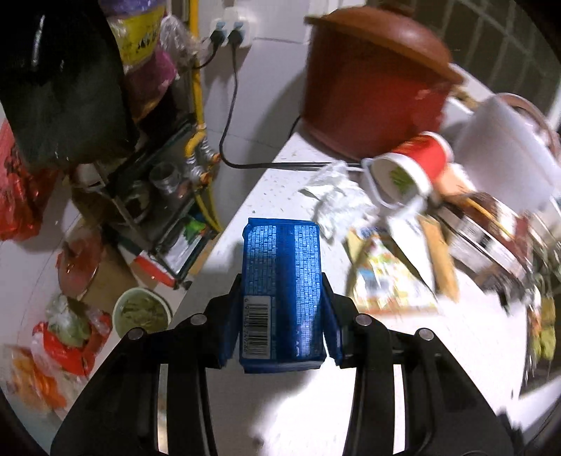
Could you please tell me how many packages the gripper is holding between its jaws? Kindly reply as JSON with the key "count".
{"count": 1}
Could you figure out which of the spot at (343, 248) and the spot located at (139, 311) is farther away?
The spot located at (139, 311) sits farther back.
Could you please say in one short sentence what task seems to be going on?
The gripper seems to be picking up or placing a package on the counter.
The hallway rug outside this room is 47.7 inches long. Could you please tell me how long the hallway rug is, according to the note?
The hallway rug is 47.7 inches long.
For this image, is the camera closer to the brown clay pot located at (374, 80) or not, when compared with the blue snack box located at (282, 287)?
Nope.
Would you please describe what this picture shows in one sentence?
A black gripper holds a blue package with a barcode over a cluttered white countertop, with a large reddish-brown container, a tipped red cup and various packets behind it, and a rack and bags on the left.
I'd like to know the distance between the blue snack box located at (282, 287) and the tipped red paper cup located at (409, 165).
It comes to 0.170 m.
